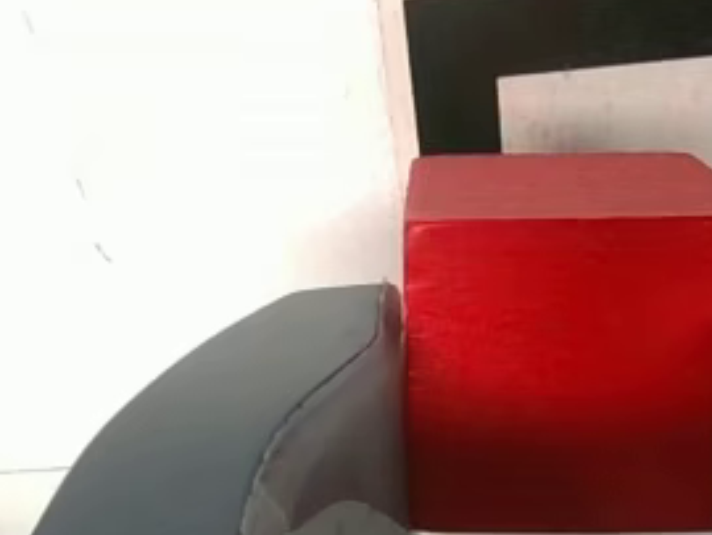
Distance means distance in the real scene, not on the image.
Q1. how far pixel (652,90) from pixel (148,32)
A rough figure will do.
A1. Around 11 cm.

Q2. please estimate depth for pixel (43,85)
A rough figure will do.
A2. Around 23 cm.

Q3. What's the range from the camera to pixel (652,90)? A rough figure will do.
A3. Around 22 cm.

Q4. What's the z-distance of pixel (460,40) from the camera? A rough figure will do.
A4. Around 22 cm.

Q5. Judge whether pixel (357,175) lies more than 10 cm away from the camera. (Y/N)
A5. Y.

